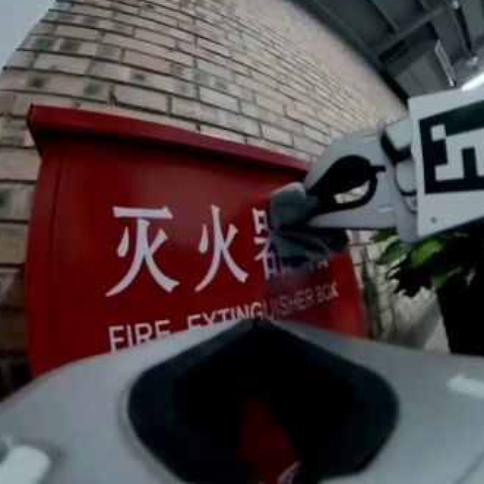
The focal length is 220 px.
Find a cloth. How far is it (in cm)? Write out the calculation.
Position in the image: (299, 244)
Edges: (272, 195), (325, 259)
Size in the image = sqrt((325 - 272)^2 + (259 - 195)^2) = 83 px
True size: about 8.4 cm
Distance = focal length * true size / size in the image = 220 * 8.4 / 83 = 22.3 cm
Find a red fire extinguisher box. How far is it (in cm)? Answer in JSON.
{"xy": [149, 242], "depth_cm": 14.6}
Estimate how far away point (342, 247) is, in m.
0.229
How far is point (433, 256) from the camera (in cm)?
36.9
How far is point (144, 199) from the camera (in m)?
0.153
